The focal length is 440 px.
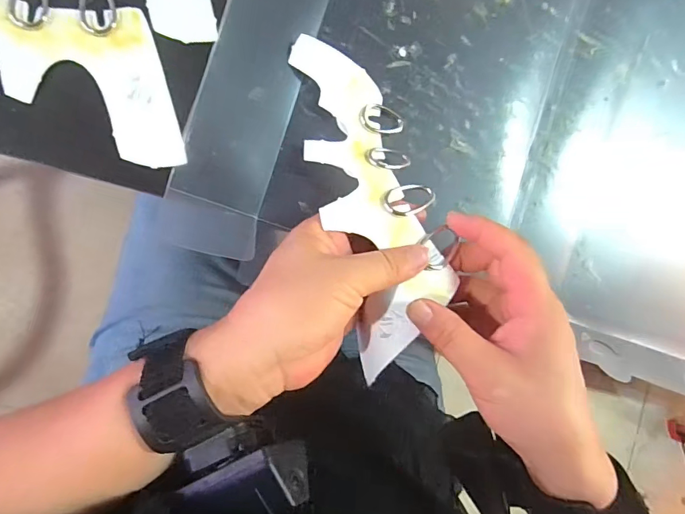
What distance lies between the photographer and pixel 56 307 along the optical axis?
92.1cm

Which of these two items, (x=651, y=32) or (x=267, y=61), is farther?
(x=651, y=32)

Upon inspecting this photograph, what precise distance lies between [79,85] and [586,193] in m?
0.34

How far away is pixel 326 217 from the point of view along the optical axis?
0.24 m

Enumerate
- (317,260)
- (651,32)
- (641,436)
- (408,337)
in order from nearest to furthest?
(317,260), (408,337), (651,32), (641,436)

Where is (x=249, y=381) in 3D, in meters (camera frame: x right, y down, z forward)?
(-0.043, 0.058, 0.203)

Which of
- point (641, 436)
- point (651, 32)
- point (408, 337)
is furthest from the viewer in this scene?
point (641, 436)

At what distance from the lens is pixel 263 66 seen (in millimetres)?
272

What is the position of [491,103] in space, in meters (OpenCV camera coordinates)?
(0.102, -0.105, 0.300)

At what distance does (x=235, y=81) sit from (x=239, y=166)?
51 mm

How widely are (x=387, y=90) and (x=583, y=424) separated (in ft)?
0.74

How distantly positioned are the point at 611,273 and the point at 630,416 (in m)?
1.17

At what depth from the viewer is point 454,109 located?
0.975ft

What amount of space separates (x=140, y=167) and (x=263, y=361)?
151 millimetres

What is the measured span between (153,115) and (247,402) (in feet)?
0.59

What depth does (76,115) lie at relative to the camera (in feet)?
0.85

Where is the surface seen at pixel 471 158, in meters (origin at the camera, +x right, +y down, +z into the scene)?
(0.088, -0.067, 0.299)

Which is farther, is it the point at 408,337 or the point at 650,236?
the point at 650,236

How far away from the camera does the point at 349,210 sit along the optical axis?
9.67 inches

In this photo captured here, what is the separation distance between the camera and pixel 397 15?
291 millimetres

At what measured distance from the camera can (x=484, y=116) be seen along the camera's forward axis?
11.76 inches

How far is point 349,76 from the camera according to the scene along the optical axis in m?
0.28
